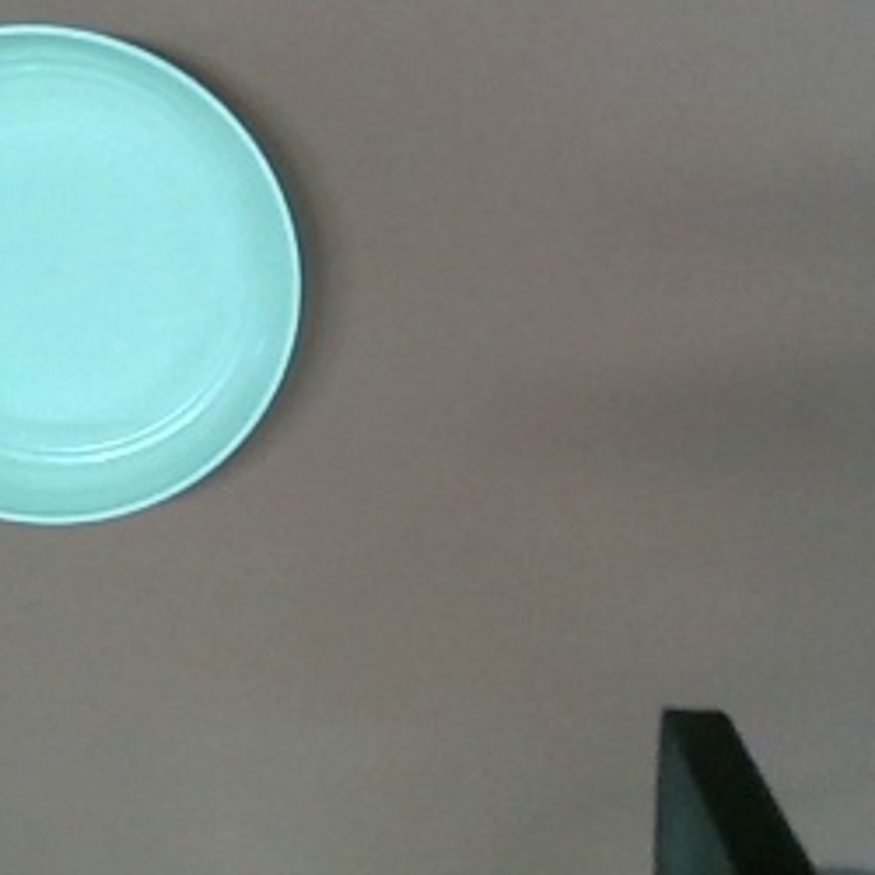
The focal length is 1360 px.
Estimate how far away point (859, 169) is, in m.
0.54
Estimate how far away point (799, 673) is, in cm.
59.0
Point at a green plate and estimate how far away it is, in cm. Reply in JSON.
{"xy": [43, 274], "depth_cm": 53.7}
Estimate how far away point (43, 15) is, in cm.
51.9
